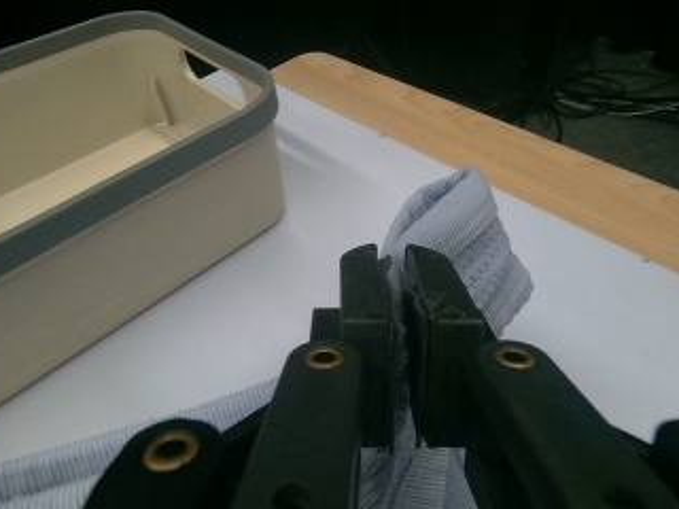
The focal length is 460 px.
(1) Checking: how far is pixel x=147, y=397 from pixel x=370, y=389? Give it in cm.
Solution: 18.5 cm
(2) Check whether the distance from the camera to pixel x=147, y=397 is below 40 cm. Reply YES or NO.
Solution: YES
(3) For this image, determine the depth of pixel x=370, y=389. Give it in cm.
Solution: 7.9 cm
